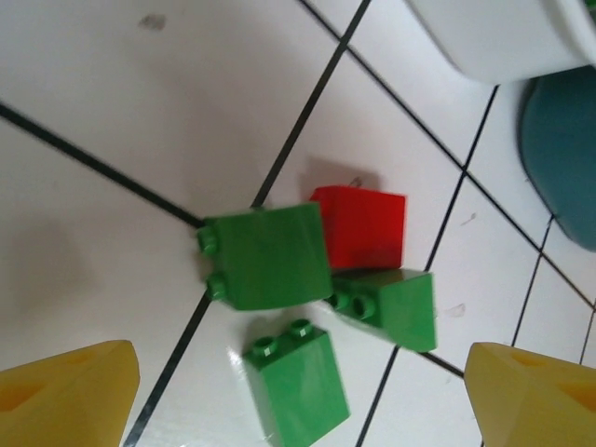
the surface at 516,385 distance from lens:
2.9 inches
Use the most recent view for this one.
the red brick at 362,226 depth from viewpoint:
5.8 inches
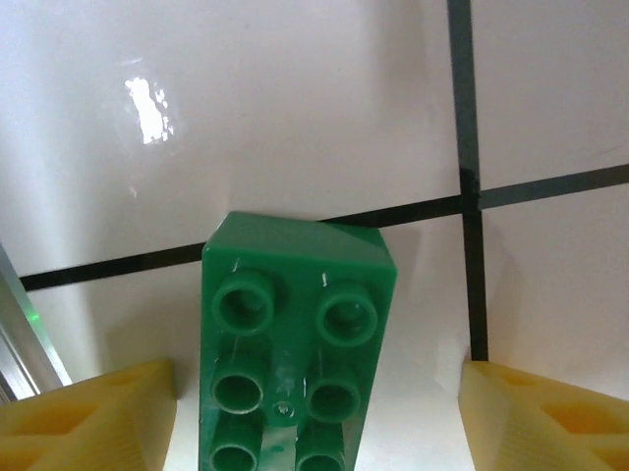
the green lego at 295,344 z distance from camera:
2.7 inches
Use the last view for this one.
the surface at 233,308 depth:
2.6 inches
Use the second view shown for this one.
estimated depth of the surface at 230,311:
2.5 inches
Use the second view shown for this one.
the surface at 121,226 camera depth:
3.1 inches
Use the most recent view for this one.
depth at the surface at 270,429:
3.0 inches
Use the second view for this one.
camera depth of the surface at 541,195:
3.0 inches
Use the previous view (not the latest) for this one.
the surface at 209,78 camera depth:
5.1 inches
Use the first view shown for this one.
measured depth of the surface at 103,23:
4.4 inches
